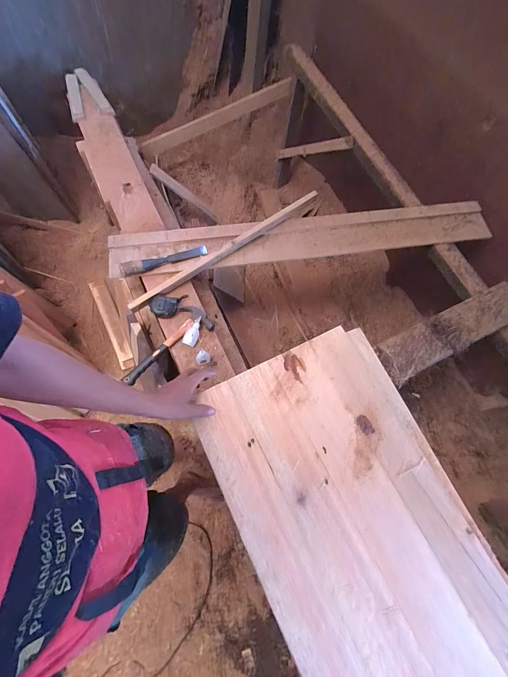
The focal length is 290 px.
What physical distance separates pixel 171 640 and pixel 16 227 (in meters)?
2.067

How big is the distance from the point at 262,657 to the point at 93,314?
67.58 inches

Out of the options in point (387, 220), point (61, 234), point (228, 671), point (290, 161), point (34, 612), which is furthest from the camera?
point (290, 161)

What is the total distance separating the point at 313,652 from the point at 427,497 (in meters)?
0.337

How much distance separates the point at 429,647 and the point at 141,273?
1.029 meters

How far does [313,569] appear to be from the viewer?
0.528 metres

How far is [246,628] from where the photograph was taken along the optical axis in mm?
1178

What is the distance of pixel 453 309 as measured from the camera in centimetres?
87.7

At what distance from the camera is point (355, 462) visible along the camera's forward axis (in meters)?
0.593

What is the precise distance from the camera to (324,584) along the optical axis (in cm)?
52.1

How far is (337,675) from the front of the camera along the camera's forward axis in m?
0.476

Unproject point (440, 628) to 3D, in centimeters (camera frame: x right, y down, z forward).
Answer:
(33.2, 51.6, 51.6)

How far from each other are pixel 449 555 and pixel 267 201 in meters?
1.896

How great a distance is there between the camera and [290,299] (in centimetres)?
155.4

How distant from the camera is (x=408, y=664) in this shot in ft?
1.622

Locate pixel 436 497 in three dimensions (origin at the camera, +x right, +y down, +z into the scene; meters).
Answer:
(0.369, 0.321, 0.585)

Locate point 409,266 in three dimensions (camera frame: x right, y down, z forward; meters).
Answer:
(0.832, -0.384, 1.554)

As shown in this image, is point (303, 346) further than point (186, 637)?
No

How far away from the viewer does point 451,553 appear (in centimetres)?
55.4

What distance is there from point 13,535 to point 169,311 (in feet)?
2.062

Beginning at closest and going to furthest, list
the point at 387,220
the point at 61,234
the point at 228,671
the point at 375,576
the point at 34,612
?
the point at 34,612, the point at 375,576, the point at 387,220, the point at 228,671, the point at 61,234

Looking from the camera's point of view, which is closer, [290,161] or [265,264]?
[265,264]

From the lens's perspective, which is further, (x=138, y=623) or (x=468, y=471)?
(x=468, y=471)
